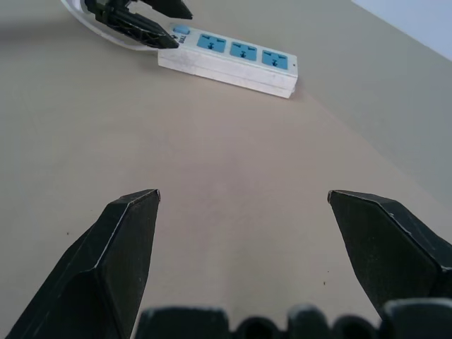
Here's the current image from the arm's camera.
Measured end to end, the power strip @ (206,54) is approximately 152mm.
